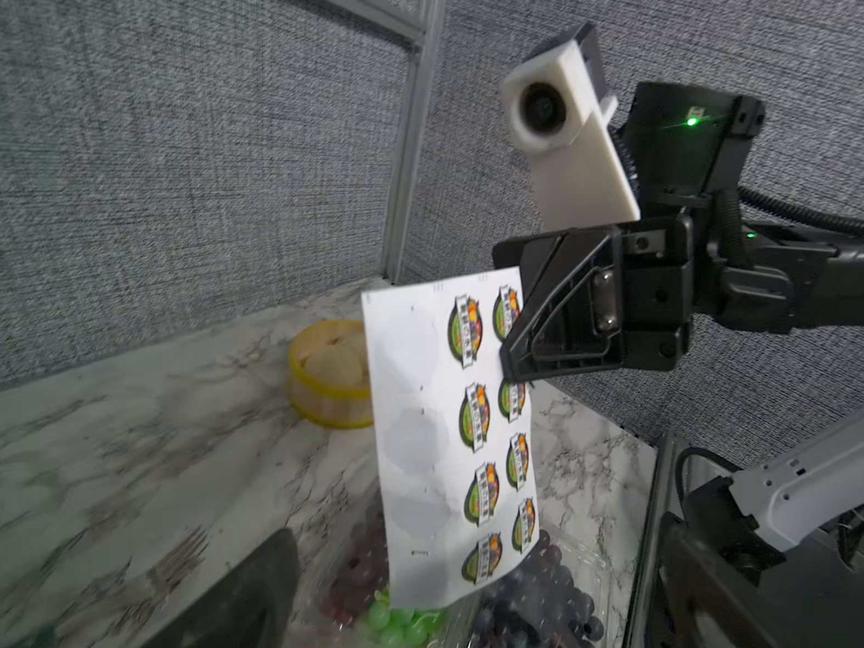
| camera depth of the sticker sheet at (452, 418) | 11.3 centimeters |
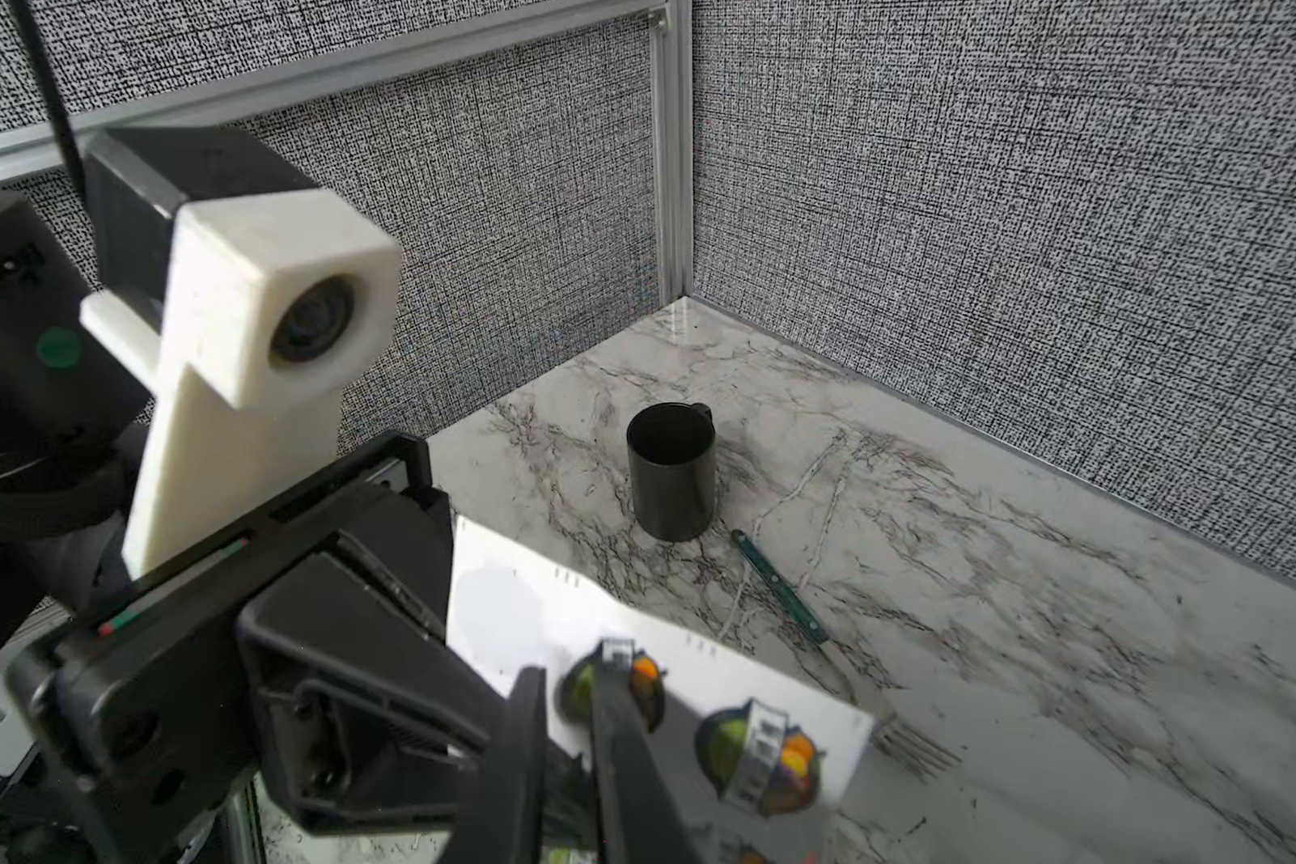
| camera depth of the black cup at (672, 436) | 54.5 centimeters |
